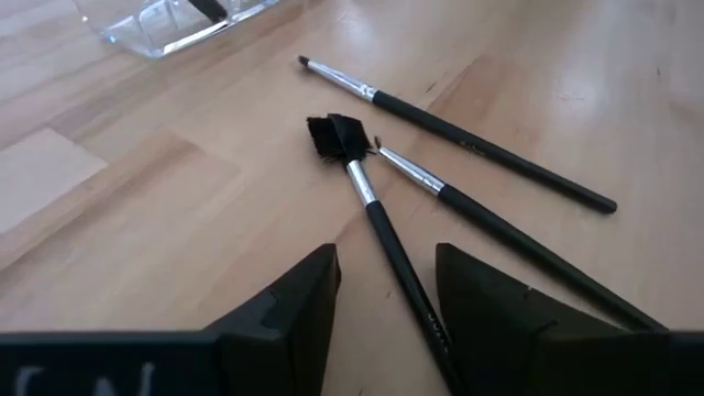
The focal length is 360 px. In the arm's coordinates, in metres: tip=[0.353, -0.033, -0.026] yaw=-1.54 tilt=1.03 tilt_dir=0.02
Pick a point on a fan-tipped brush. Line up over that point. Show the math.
Fan-tipped brush: at (369, 204)
Going straight down, the gripper lands at: (387, 263)
Error right in the image: about -0.007 m
Error up in the image: about 0.016 m
Image right, in the arm's axes = (cos(yaw), sin(yaw)) = (cos(-1.54), sin(-1.54)) = (0.031, -1.000)
Image up, in the arm's axes = (-sin(yaw), cos(yaw)) = (1.000, 0.031)
Move = error right * image right + error up * image up = -0.007 * (0.031, -1.000) + 0.016 * (1.000, 0.031) = (0.016, 0.007) m
Target = tip + move = (0.353, -0.033) + (0.016, 0.007) = (0.369, -0.026) m
Distance to move = sqrt(0.016^2 + 0.007^2) = 0.017 m
Lined up before the move (within 0.02 m)? 0.017 < 0.02, so yes
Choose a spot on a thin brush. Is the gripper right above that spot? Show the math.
Thin brush: at (495, 224)
Going straight down, the gripper lands at: (387, 263)
Error right in the image: about 0.033 m
Error up in the image: about 0.009 m
Image right, in the arm's axes = (cos(yaw), sin(yaw)) = (cos(-1.54), sin(-1.54)) = (0.031, -1.000)
Image up, in the arm's axes = (-sin(yaw), cos(yaw)) = (1.000, 0.031)
Move = error right * image right + error up * image up = 0.033 * (0.031, -1.000) + 0.009 * (1.000, 0.031) = (0.010, -0.033) m
Target = tip + move = (0.353, -0.033) + (0.010, -0.033) = (0.363, -0.066) m
Distance to move = sqrt(0.010^2 + (-0.033)^2) = 0.034 m
Lined up (within 0.02 m)? 0.034 >= 0.02, so no
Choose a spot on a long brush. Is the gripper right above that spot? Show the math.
Long brush: at (462, 132)
Going straight down, the gripper lands at: (387, 263)
Error right in the image: about 0.031 m
Error up in the image: about 0.052 m
Image right, in the arm's axes = (cos(yaw), sin(yaw)) = (cos(-1.54), sin(-1.54)) = (0.031, -1.000)
Image up, in the arm's axes = (-sin(yaw), cos(yaw)) = (1.000, 0.031)
Move = error right * image right + error up * image up = 0.031 * (0.031, -1.000) + 0.052 * (1.000, 0.031) = (0.053, -0.029) m
Target = tip + move = (0.353, -0.033) + (0.053, -0.029) = (0.406, -0.062) m
Distance to move = sqrt(0.053^2 + (-0.029)^2) = 0.060 m
Lined up (within 0.02 m)? 0.060 >= 0.02, so no
